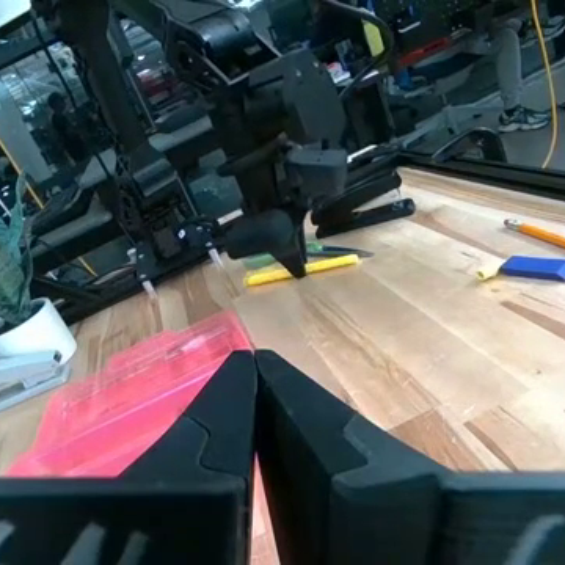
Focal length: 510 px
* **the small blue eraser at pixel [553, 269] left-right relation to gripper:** Right.
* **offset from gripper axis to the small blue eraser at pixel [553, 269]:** 0.246 meters to the right, 0.067 meters down.
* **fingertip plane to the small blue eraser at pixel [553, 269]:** 0.261 meters.
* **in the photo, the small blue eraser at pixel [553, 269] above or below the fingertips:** Above.
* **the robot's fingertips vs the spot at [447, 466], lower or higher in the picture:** Higher.
